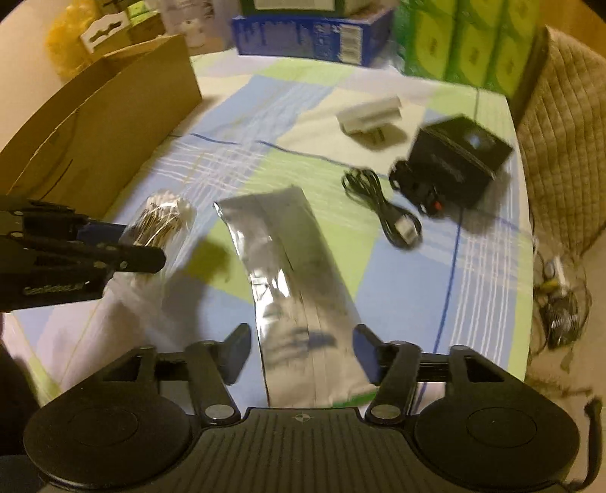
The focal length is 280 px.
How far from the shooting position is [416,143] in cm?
22.2

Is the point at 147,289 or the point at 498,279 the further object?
the point at 498,279

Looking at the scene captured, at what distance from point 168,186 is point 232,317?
18.3 centimetres

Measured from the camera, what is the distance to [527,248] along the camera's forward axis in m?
0.228

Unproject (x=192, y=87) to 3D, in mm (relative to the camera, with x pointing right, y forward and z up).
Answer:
(-167, 348, 266)

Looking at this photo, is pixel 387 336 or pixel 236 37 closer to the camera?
pixel 387 336

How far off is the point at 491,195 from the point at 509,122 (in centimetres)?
20.8

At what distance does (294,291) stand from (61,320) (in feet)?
0.886

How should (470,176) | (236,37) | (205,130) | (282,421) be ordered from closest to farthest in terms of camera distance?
(282,421) < (470,176) < (205,130) < (236,37)

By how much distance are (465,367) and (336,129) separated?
0.315 m

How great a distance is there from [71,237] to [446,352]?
29.5cm

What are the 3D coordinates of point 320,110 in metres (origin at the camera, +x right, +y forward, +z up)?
(0.025, 0.340, 0.202)

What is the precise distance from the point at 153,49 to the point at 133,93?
0.068m

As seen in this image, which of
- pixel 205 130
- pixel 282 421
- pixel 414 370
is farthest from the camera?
pixel 205 130

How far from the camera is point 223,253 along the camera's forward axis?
247 mm

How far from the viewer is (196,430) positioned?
0.051 m

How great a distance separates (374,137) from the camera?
30.7cm

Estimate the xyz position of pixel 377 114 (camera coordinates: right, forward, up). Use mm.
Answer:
(80, 265, 156)

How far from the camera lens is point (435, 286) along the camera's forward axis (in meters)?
0.219

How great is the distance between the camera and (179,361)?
8.1 centimetres

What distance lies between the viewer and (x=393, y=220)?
231 millimetres

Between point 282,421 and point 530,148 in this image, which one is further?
point 530,148

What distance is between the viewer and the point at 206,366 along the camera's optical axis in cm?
7.7
